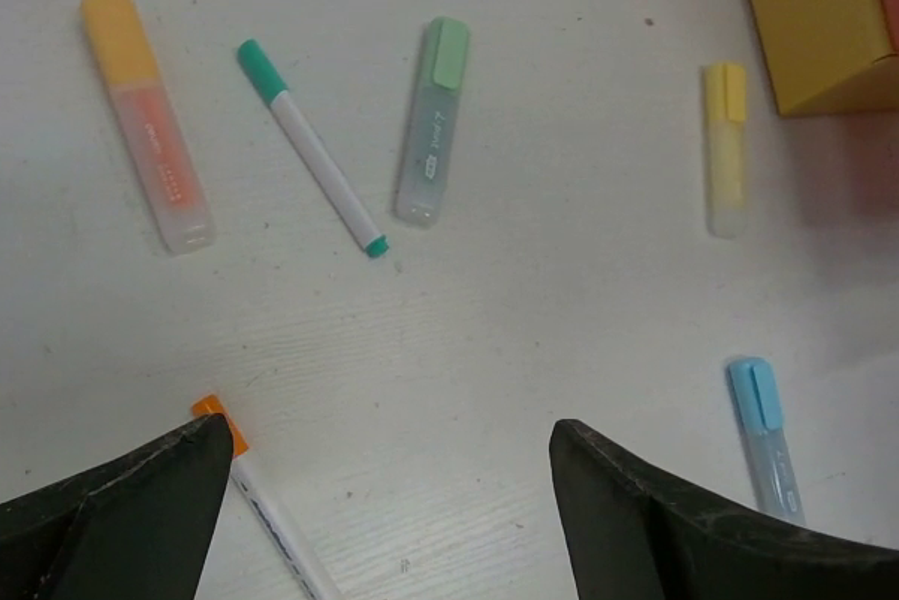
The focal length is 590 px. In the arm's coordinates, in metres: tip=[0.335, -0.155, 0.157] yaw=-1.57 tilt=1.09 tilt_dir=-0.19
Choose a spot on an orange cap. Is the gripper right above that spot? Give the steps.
Orange cap: at (208, 400)
Spot straight below the gripper: (299, 446)
Error right in the image ≈ -0.042 m
Error up in the image ≈ 0.020 m
Image right, in the arm's axes = (cos(yaw), sin(yaw)) = (cos(-1.57), sin(-1.57)) = (0.001, -1.000)
Image up, in the arm's axes = (-sin(yaw), cos(yaw)) = (1.000, 0.001)
Move = error right × image right + error up × image up = -0.042 × (0.001, -1.000) + 0.020 × (1.000, 0.001) = (0.020, 0.042) m
New position = tip + move = (0.335, -0.155) + (0.020, 0.042) = (0.355, -0.113) m
Length of the move = √(0.020² + 0.042²) = 0.047 m
Lined up (within 0.02 m)? 0.047 ≥ 0.02, so no
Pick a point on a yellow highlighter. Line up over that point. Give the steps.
Yellow highlighter: at (724, 78)
Spot straight below the gripper: (299, 446)
Error right in the image ≈ 0.264 m
Error up in the image ≈ 0.241 m
Image right, in the arm's axes = (cos(yaw), sin(yaw)) = (cos(-1.57), sin(-1.57)) = (0.001, -1.000)
Image up, in the arm's axes = (-sin(yaw), cos(yaw)) = (1.000, 0.001)
Move = error right × image right + error up × image up = 0.264 × (0.001, -1.000) + 0.241 × (1.000, 0.001) = (0.241, -0.264) m
New position = tip + move = (0.335, -0.155) + (0.241, -0.264) = (0.576, -0.419) m
Length of the move = √(0.241² + (-0.264)²) = 0.357 m
Lined up before the move (within 0.02 m)? 0.357 ≥ 0.02, so no
